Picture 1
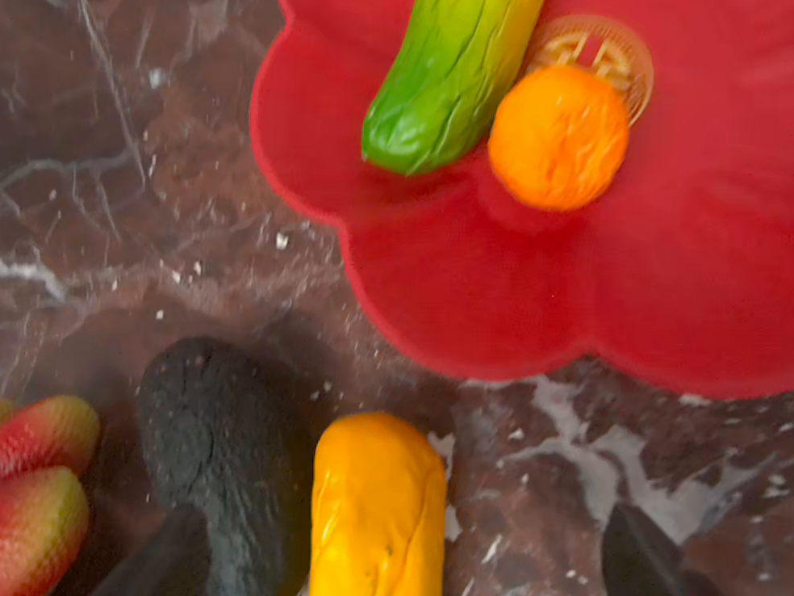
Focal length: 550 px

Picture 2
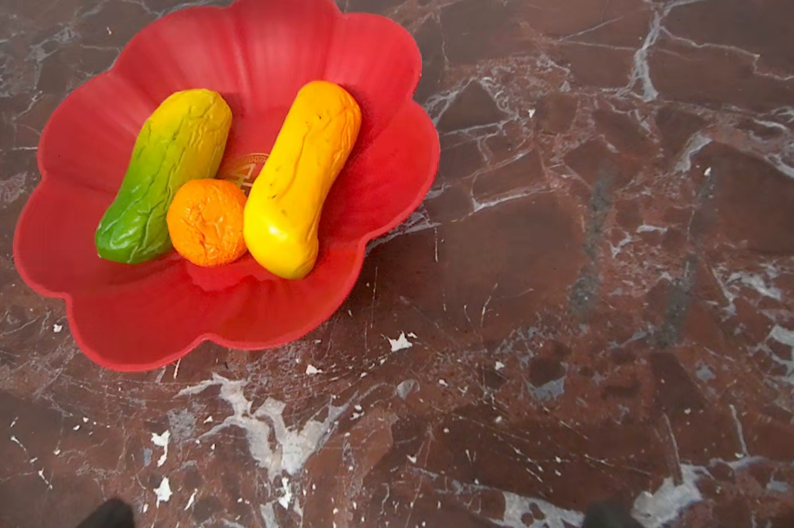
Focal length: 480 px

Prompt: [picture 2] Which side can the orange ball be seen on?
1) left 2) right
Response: 1)

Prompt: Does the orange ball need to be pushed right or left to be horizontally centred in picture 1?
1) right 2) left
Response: 2)

